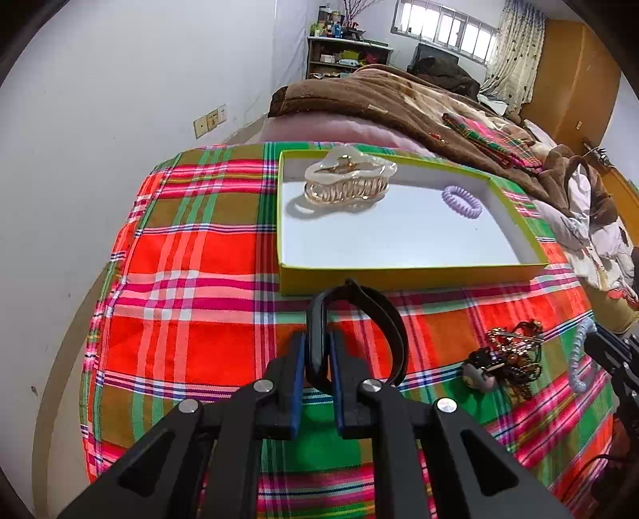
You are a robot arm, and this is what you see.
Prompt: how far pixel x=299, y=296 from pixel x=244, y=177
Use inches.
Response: 6.2 in

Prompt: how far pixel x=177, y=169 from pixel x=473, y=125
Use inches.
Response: 35.7 in

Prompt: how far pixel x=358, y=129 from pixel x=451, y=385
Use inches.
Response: 17.3 in

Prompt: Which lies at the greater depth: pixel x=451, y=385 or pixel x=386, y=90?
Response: pixel x=386, y=90

